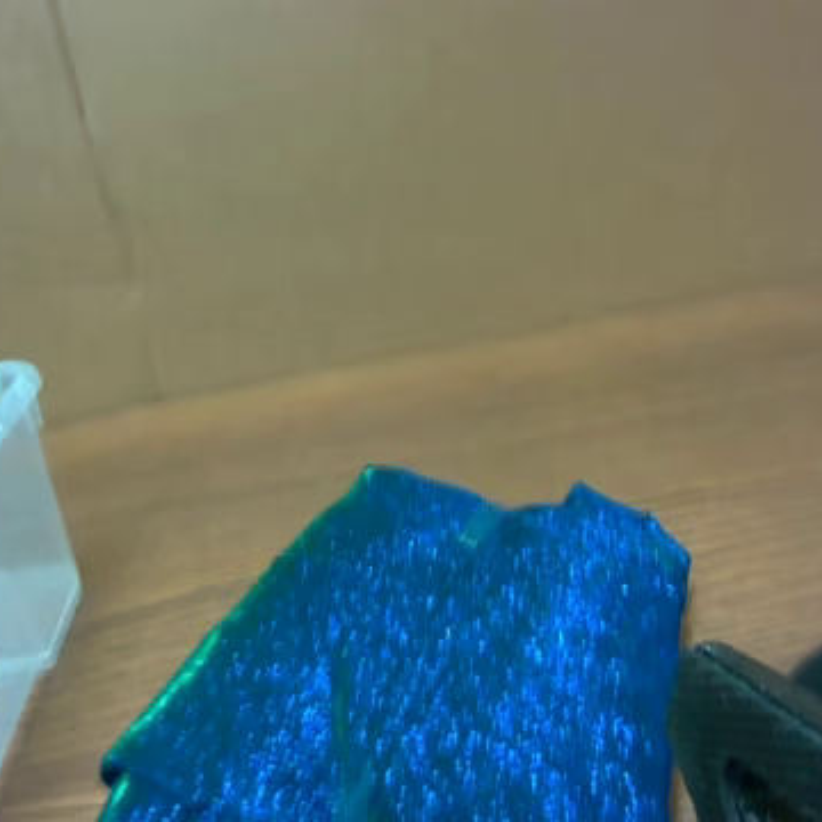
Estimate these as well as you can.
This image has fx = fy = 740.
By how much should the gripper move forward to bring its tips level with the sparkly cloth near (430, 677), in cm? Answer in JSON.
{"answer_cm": 14.7}

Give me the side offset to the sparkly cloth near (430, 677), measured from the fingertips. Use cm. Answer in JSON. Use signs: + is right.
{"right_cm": 4.0}

